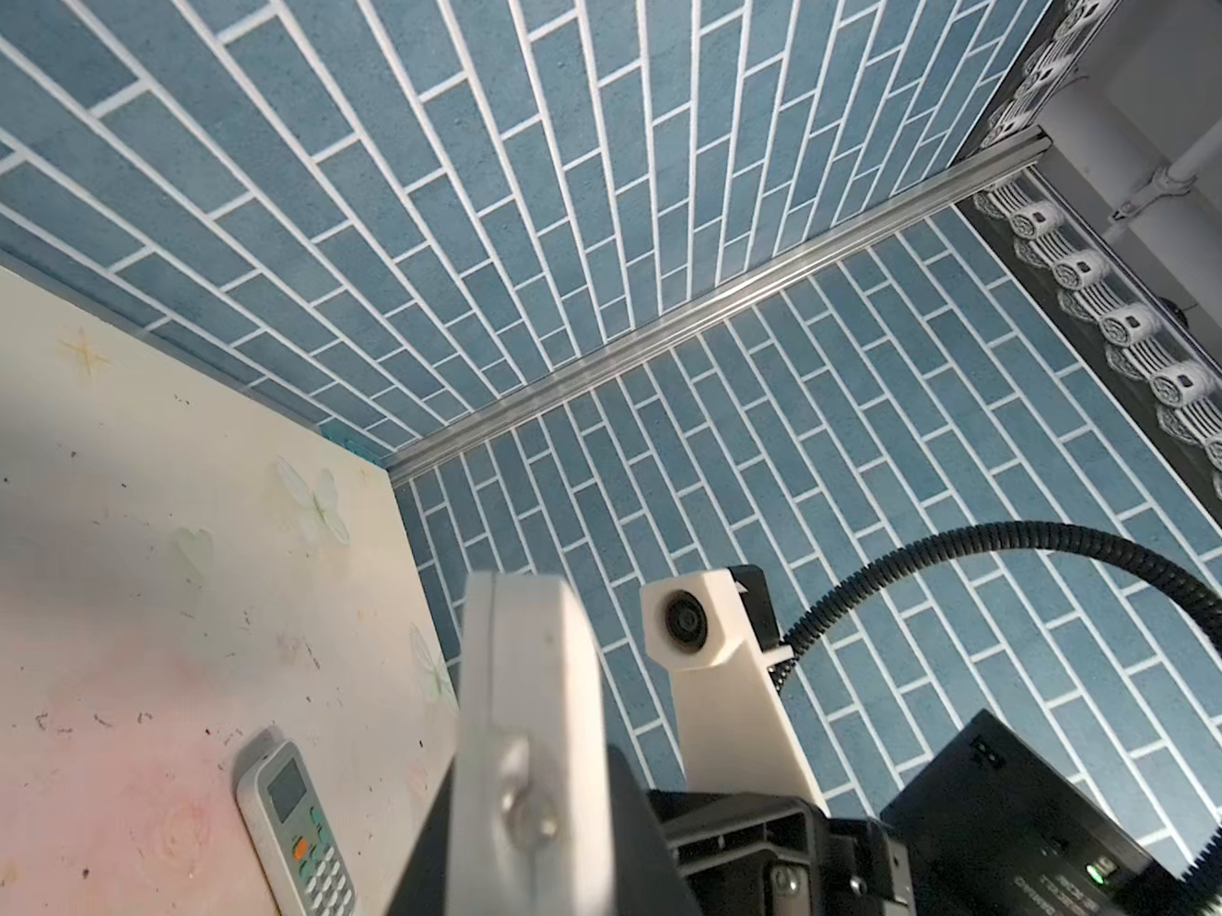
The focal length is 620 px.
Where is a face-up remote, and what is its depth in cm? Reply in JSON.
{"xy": [276, 798], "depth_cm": 37.0}
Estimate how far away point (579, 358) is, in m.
0.86
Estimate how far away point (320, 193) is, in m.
0.45
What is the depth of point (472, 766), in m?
0.07
